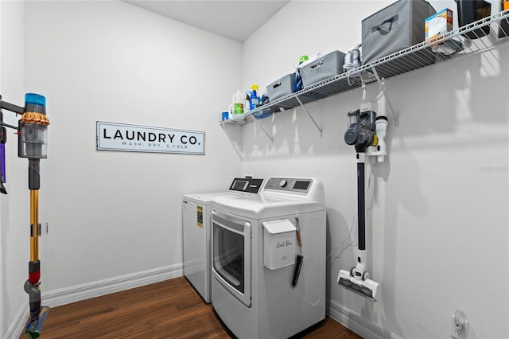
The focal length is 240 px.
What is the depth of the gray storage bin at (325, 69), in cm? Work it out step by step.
Opposite edges: (300, 73), (345, 55)
True size ≈ 33.9 cm
Size in pixels = sqrt((345 - 300)^2 + (73 - 55)^2) = 48 px
Distance from the camera = focal length * true size / size in pixels = 240 * 33.9 / 48 = 169.5 cm
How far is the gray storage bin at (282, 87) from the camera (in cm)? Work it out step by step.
Opposite edges: (266, 93), (295, 81)
True size ≈ 26.8 cm
Size in pixels = sqrt((295 - 266)^2 + (93 - 81)^2) = 31 px
Distance from the camera = focal length * true size / size in pixels = 240 * 26.8 / 31 = 207.5 cm
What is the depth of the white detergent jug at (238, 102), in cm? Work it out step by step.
Opposite edges: (237, 90), (237, 114)
True size ≈ 27.7 cm
Size in pixels = 114 - 90 = 24 px
Distance from the camera = focal length * true size / size in pixels = 240 * 27.7 / 24 = 277.0 cm
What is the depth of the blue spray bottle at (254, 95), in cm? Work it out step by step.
Opposite edges: (253, 84), (255, 108)
True size ≈ 25.0 cm
Size in pixels = sqrt((255 - 253)^2 + (108 - 84)^2) = 24 px
Distance from the camera = focal length * true size / size in pixels = 240 * 25.0 / 24 = 250.0 cm
